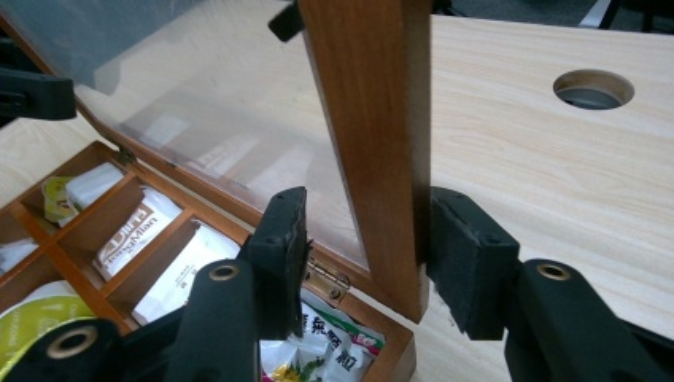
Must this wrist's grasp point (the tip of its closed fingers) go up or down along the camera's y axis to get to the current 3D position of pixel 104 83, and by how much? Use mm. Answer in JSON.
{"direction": "up", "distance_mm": 62}

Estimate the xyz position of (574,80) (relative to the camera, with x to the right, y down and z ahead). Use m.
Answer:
(0.189, -0.088, 0.272)

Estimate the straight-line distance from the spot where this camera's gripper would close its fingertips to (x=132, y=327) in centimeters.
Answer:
12.0

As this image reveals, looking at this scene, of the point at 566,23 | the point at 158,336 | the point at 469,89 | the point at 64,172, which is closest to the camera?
the point at 158,336

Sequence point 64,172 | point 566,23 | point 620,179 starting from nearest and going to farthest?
1. point 620,179
2. point 64,172
3. point 566,23

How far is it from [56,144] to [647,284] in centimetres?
49.6

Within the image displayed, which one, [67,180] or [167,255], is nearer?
[167,255]

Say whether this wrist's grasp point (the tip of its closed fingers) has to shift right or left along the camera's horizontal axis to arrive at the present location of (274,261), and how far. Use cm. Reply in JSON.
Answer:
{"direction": "left", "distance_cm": 2.2}

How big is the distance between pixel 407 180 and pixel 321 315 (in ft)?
0.315

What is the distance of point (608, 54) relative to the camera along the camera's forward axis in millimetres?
274

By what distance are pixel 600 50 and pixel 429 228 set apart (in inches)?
11.85

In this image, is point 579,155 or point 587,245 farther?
point 579,155

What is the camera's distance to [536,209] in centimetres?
20.2

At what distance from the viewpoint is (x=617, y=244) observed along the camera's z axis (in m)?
0.180

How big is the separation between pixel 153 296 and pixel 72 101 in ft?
0.392

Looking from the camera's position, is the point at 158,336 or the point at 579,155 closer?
the point at 158,336

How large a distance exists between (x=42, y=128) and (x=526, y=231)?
0.495 meters

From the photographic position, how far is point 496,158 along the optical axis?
9.10 inches

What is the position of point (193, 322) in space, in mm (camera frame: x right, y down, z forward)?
(-23, 21, 54)

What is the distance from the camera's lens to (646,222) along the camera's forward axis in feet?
0.602

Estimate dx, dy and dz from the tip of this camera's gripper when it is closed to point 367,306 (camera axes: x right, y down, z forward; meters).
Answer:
(0.003, 0.038, 0.020)

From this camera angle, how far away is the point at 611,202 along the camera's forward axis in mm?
194

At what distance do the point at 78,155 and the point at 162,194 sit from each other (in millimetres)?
94

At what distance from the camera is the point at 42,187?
0.759 feet

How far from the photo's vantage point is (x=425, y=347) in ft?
0.550

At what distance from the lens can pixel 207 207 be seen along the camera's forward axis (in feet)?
0.605

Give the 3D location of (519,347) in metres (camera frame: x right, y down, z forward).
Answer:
(0.035, 0.030, 0.065)
